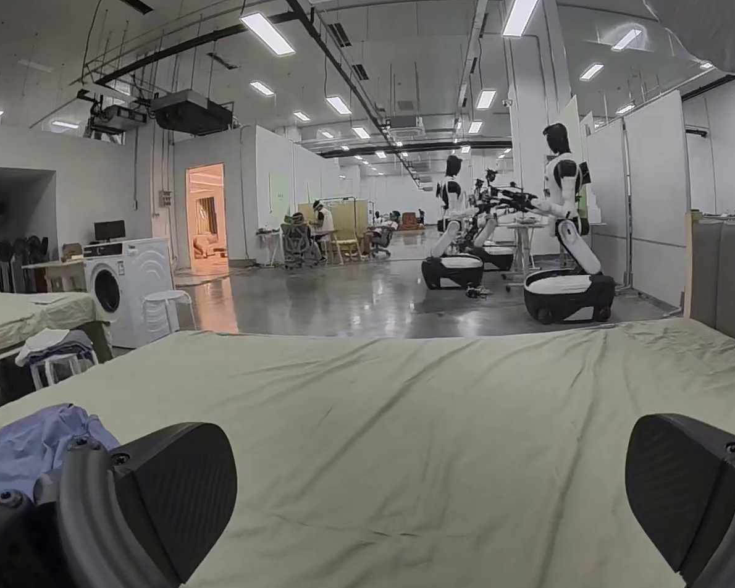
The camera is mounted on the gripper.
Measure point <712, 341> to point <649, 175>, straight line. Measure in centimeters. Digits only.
245

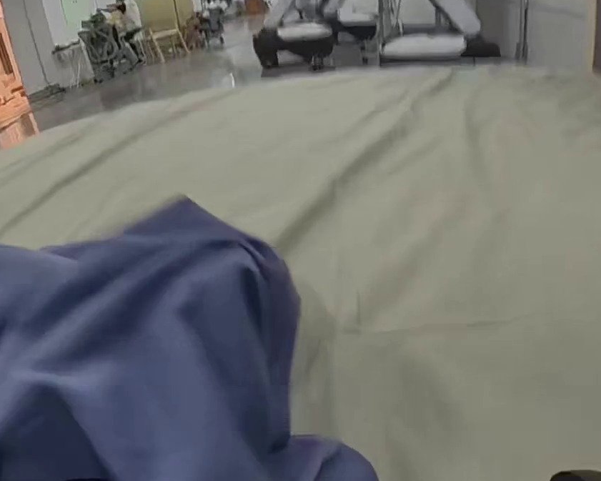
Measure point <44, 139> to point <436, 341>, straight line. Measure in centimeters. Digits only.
92

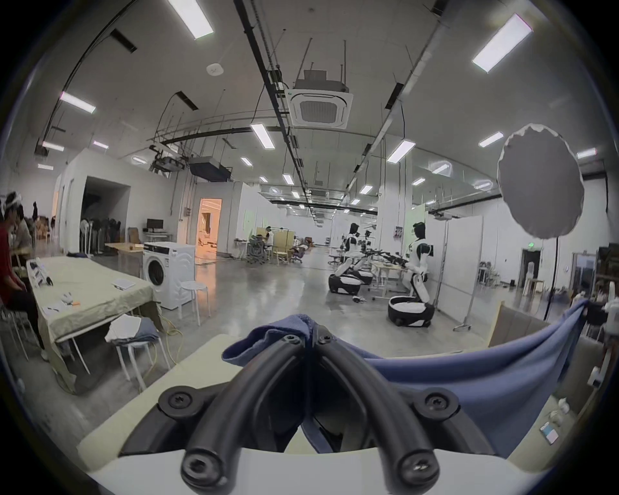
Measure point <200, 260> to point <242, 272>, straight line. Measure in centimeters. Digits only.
201

